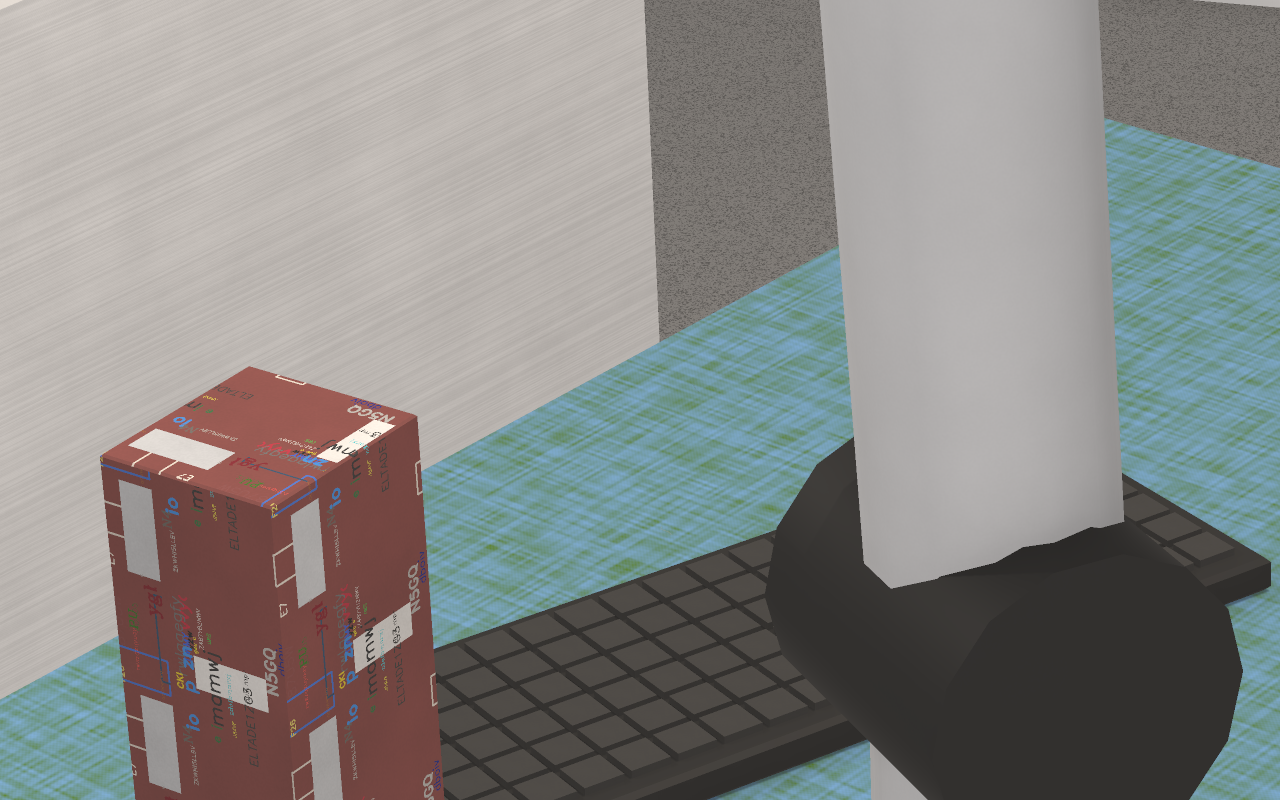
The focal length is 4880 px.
How far off is pixel column 259, row 534 from whoever took this picture?
[A] 16.2 feet [B] 4.9 feet [C] 8.9 feet
=> B
how far is it pixel column 986, row 610 to pixel column 626, row 299
[A] 1.8 feet [B] 3.3 feet
=> B
What's the camera's distance to pixel column 450, row 339?
[A] 7.6 feet [B] 5.2 feet
=> A
Quick one: depth of pixel column 298, row 600?
[A] 8.1 feet [B] 4.9 feet
=> B
Distance, pixel column 298, row 600 to pixel column 147, row 61?
[A] 1.5 feet [B] 2.2 feet
=> B
What's the camera depth reading for pixel column 147, row 61?
[A] 32.5 feet [B] 3.2 feet [C] 7.0 feet [D] 15.0 feet
=> C
How distant is pixel column 450, row 339 from pixel column 279, row 529?
[A] 2.8 feet [B] 4.2 feet
=> A
Which is further off, pixel column 986, row 610 or pixel column 626, row 299?
[A] pixel column 626, row 299 [B] pixel column 986, row 610
=> A
